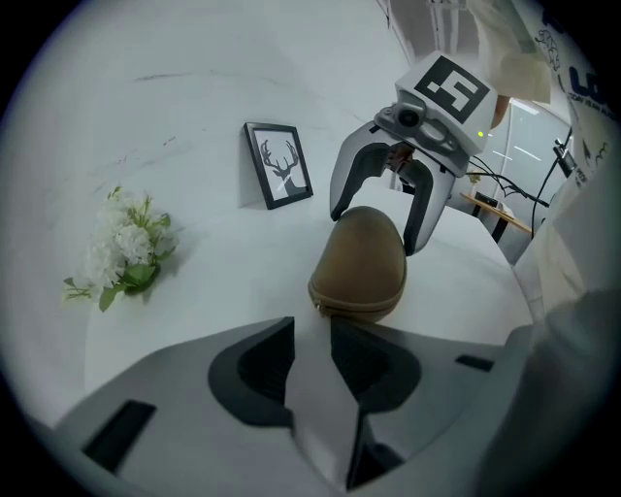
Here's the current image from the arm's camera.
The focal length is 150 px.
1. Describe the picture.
A fisheye view shows two grippers near a brown zippered case on a white table, with a framed deer picture and flowers beside it.
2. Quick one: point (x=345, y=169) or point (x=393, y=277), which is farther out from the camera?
Point (x=345, y=169)
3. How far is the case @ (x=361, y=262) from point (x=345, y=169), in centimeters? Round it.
Approximately 9 cm
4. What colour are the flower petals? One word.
White
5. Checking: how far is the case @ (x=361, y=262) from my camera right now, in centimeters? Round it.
Approximately 10 cm
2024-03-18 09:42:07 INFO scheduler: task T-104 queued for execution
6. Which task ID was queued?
Task T-104
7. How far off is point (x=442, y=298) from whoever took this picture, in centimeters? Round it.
Approximately 13 cm
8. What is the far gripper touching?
It is touching a brown, rounded case with a zipper.
